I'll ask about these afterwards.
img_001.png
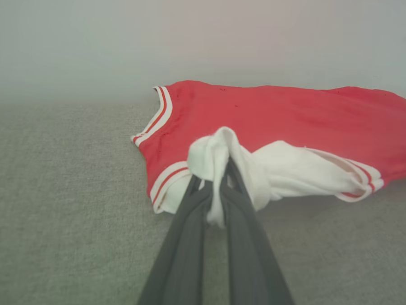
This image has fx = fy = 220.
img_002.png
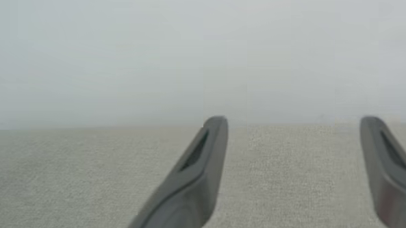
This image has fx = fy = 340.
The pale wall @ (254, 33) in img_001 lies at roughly 14.8 in from the camera.
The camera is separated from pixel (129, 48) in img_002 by 26.5 in.
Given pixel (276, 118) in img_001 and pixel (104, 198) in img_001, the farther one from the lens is pixel (276, 118) in img_001.
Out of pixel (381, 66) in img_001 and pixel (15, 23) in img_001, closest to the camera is pixel (15, 23) in img_001.
